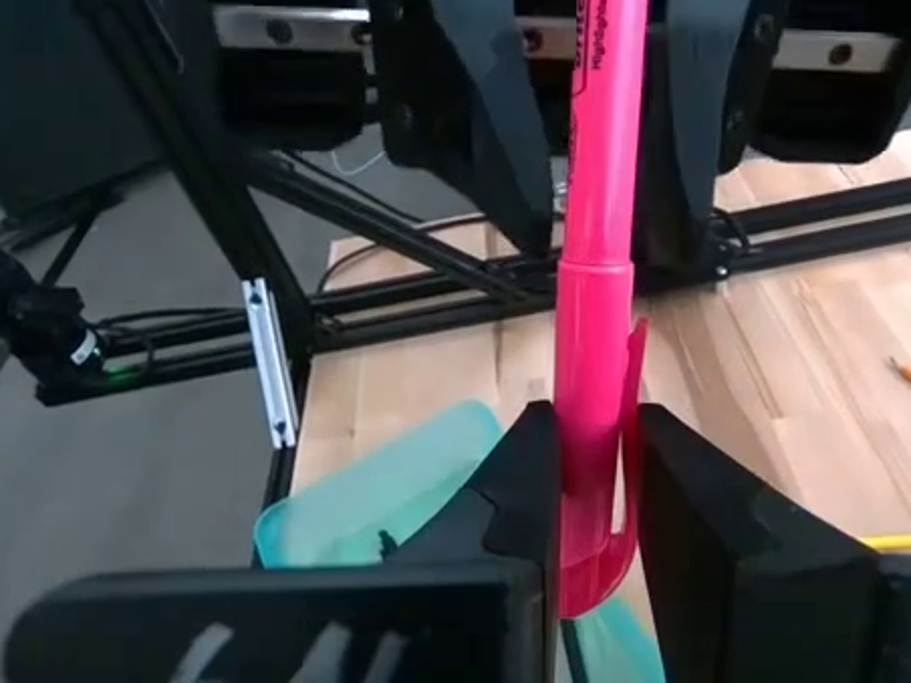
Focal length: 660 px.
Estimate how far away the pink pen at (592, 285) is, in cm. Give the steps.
Physical span ~ 1.1 cm
Edges: (559, 285), (632, 287)
Span in pixels = sqrt((632 - 559)**2 + (287 - 285)**2) = 73 px
Distance = focal length * physical span / span in pixels = 660 * 1.1 / 73 = 9.9 cm
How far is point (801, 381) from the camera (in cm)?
55.4
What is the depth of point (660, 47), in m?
0.122
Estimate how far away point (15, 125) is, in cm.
247.4
